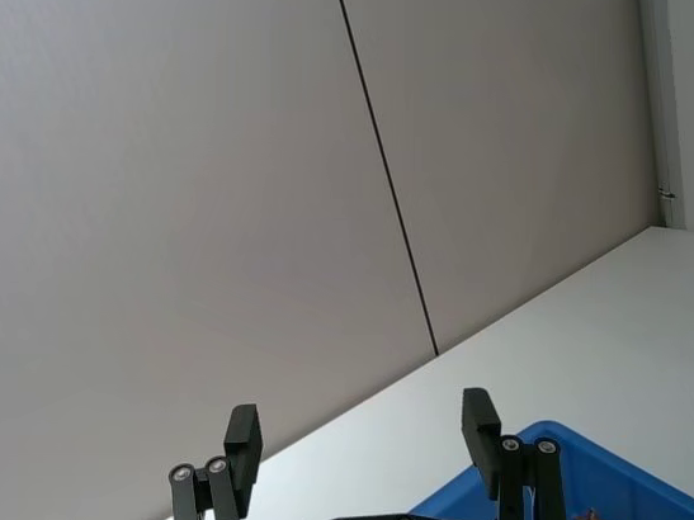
(1) How much larger is the depth of pixel (454,419) than that of pixel (156,15)? I need it in metres. Just the number.
Solution: 0.090
(2) Distance of pixel (454,419) relative to pixel (532,143)? I need it in metres. Just the number.
Solution: 0.350
(3) Estimate the real-world distance between pixel (90,235) and pixel (442,4). I need it in metres. Just the number.
Solution: 0.422
(4) Find the depth of pixel (442,4). I need it in metres. Just the number.
Solution: 0.528
(5) How far away does pixel (136,455) sit from the point where this was shot? I need it in metres. Just the number.
Solution: 0.461
(6) More than 0.6m between the camera and pixel (90,235)? Yes or no?
Solution: no
(7) Identify whichever of pixel (89,291) and pixel (532,143) lies farther from the camera.
Solution: pixel (532,143)
(8) Find the distance between pixel (89,291) and pixel (136,455). I need it in metres. Just the number.
Solution: 0.161
